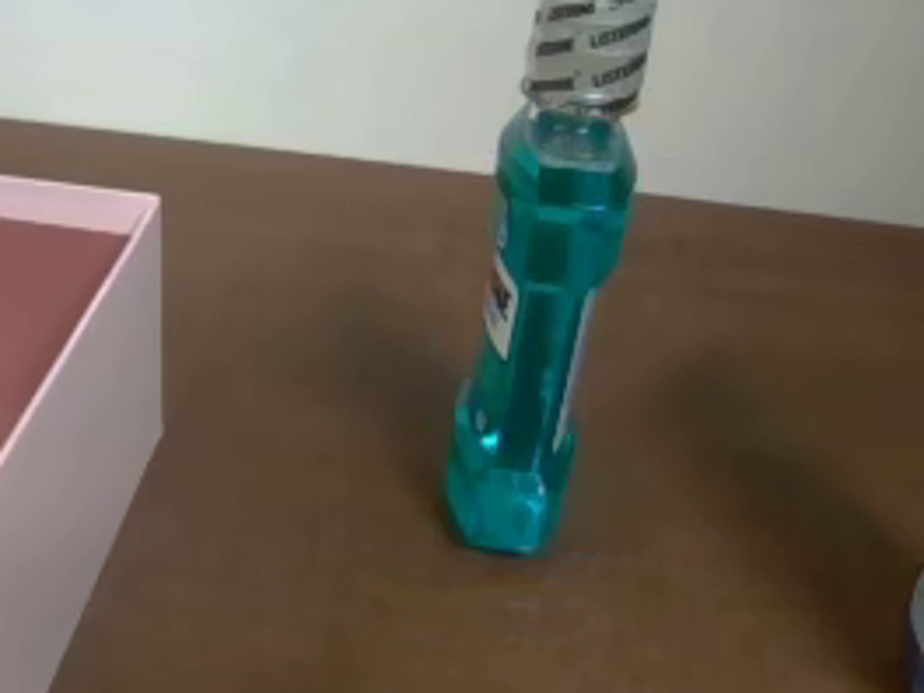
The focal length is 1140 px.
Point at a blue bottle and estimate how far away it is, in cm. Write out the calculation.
Pixel: (544, 281)
Edge pixels: (495, 252), (612, 271)
Size in pixels = sqrt((612 - 495)^2 + (271 - 252)^2) = 119 px
True size: about 3.3 cm
Depth = focal length * true size / size in pixels = 1140 * 3.3 / 119 = 31.6 cm
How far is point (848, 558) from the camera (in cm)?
37.6
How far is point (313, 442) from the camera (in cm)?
40.6
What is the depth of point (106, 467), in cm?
33.3
